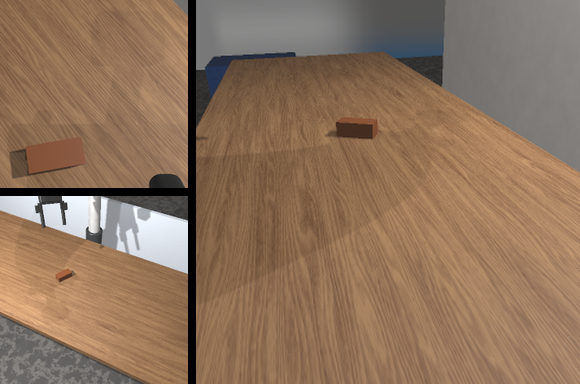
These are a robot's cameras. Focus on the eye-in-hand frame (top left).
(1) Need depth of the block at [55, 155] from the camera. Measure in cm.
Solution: 34.7 centimeters
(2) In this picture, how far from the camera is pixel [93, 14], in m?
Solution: 0.426 meters
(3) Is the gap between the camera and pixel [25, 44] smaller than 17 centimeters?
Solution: No
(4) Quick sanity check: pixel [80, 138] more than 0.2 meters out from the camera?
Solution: Yes
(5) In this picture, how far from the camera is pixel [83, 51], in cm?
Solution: 41.0 centimeters
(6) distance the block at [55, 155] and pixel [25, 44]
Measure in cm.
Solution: 15.6 centimeters
